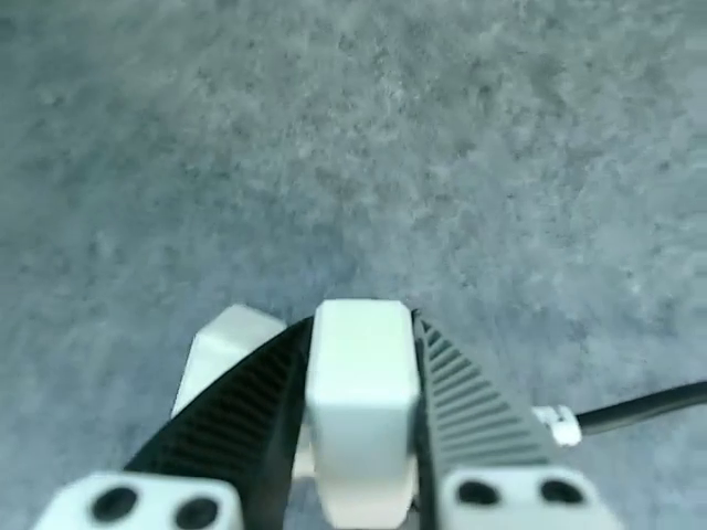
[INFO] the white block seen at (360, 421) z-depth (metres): 0.103
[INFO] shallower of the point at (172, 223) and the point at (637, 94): point at (637, 94)
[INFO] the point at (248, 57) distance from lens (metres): 0.139
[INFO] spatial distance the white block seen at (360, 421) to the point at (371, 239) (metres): 0.057
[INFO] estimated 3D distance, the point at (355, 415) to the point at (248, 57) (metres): 0.100
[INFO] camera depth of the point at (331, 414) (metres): 0.103
